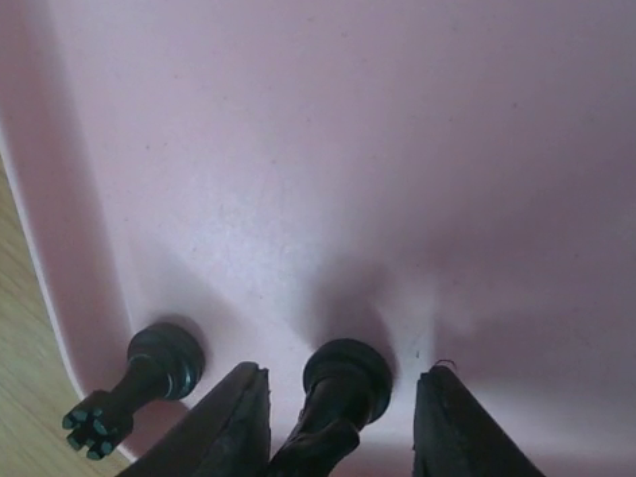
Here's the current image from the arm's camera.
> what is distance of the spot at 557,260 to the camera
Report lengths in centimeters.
about 8.6 cm
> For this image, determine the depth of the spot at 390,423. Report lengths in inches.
about 4.3 in
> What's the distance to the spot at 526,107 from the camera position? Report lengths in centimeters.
about 8.0 cm
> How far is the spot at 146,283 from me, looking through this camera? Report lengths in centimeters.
about 11.8 cm
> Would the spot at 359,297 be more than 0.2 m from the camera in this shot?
no
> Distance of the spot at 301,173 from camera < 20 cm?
yes
